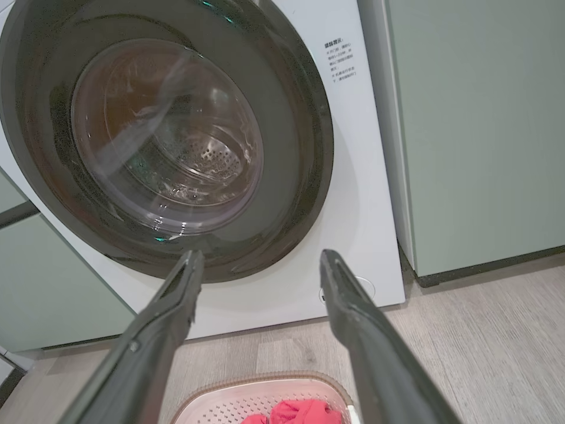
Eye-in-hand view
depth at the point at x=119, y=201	50.9 centimeters
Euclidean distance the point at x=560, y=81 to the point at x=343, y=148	30.4 centimeters
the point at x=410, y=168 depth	47.1 centimeters
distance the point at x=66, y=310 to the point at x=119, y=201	42.9 centimeters
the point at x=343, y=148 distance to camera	43.6 centimeters
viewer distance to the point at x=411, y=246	57.5 centimeters
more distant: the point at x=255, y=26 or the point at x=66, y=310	The point at x=66, y=310
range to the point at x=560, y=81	40.4 centimeters
